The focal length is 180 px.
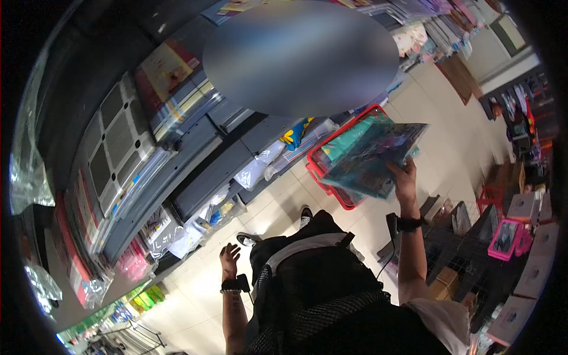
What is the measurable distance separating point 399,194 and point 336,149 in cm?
38.3

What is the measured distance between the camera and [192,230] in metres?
0.971

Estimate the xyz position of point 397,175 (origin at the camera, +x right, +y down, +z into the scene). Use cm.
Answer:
(29.0, -0.9, 41.6)

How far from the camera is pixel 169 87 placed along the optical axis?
0.276 metres

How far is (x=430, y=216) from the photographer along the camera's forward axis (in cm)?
114.7

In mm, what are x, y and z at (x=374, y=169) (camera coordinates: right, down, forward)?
(256, -28, 492)

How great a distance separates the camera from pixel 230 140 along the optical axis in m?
0.639

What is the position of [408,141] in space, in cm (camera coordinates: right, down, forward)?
(38.2, -11.7, 47.5)

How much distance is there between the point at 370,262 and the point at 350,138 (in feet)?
3.390

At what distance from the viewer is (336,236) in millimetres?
535

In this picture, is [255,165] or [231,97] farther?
[255,165]

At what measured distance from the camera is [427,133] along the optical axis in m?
1.431

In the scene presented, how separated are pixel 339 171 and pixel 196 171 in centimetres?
53.1

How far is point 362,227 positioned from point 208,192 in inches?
50.52

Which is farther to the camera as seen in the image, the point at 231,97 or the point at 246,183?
the point at 246,183

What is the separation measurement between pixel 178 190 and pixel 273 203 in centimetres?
92.3

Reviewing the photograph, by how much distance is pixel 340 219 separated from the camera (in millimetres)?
1378

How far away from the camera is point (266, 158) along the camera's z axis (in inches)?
36.36

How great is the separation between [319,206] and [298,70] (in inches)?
47.66

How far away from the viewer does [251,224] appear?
1.486 meters
